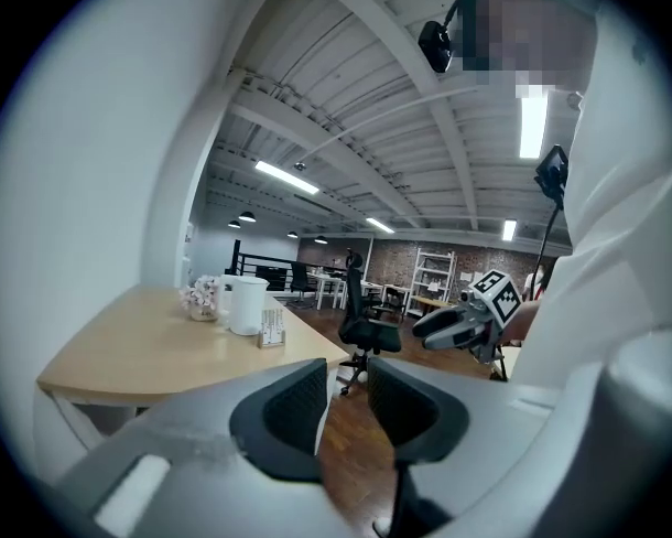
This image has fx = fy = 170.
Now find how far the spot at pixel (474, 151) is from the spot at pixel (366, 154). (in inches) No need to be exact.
~66 inches
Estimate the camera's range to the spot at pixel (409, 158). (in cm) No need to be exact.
~231 centimetres
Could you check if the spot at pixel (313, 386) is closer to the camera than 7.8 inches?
yep
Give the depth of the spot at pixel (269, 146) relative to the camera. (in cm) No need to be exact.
~237 centimetres
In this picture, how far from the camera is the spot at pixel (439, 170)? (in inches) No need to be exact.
~93 inches
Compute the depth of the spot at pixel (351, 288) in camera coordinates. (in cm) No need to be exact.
~167 centimetres
